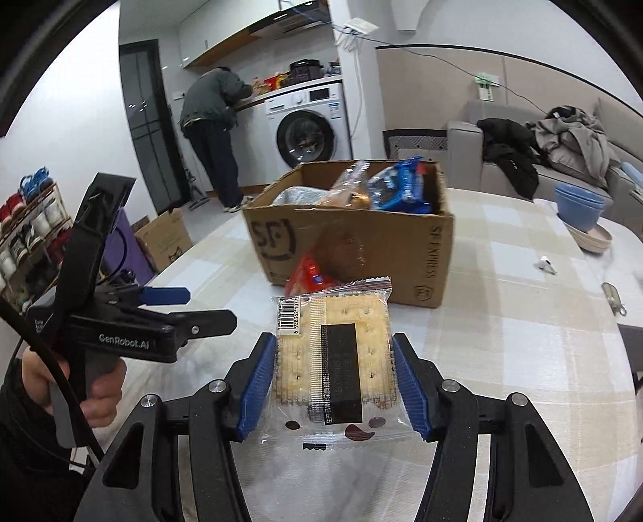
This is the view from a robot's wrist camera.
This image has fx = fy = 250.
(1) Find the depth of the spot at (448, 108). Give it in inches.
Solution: Approximately 79.1 inches.
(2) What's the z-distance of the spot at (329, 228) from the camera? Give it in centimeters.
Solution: It's about 22.2 centimeters away.
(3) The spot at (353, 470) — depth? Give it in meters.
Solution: 0.131 meters from the camera.
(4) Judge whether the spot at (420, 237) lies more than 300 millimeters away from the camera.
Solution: no
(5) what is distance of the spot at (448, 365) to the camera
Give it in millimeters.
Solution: The depth is 184 millimeters.
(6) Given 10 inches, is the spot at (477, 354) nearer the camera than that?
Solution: yes
